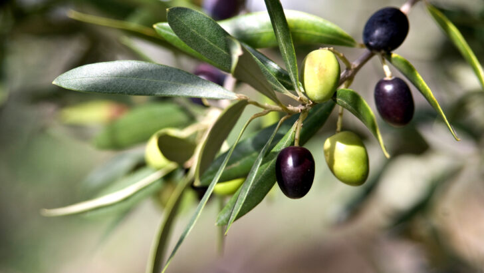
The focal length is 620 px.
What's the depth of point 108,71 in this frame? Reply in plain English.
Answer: Estimated at 0.227 m.
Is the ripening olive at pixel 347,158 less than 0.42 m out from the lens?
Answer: Yes.
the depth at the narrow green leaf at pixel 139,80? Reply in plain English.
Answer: Around 0.230 m.
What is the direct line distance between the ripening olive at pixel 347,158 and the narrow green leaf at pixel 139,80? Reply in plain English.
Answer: Just about 0.083 m.
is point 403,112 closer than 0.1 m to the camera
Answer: No.
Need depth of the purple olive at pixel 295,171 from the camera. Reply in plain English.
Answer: Somewhere near 0.217 m.
